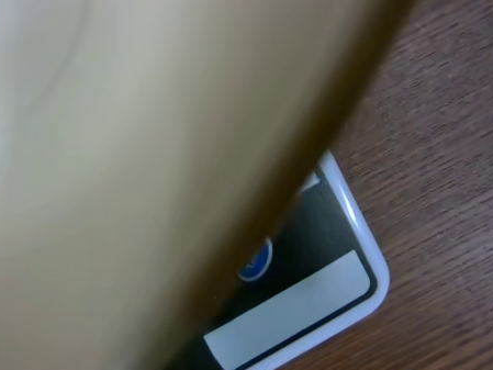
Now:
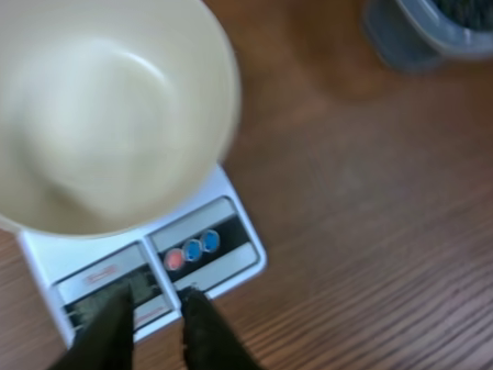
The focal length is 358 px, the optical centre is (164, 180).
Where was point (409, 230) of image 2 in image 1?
out of view
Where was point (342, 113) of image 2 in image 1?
out of view
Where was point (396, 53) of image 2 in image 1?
out of view
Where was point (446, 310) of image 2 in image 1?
out of view
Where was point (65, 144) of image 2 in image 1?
out of view
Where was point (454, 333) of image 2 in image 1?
out of view
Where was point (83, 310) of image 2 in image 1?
out of view
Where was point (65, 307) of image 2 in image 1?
out of view
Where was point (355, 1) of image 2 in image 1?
out of view
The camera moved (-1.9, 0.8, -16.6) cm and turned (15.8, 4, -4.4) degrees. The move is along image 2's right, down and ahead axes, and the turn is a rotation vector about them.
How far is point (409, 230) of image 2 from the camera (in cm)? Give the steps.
Match in image 1: out of view, so can't triangulate
Estimated depth ≈ 29.7 cm
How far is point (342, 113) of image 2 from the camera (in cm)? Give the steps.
Match in image 1: out of view, so can't triangulate
Estimated depth ≈ 31.6 cm
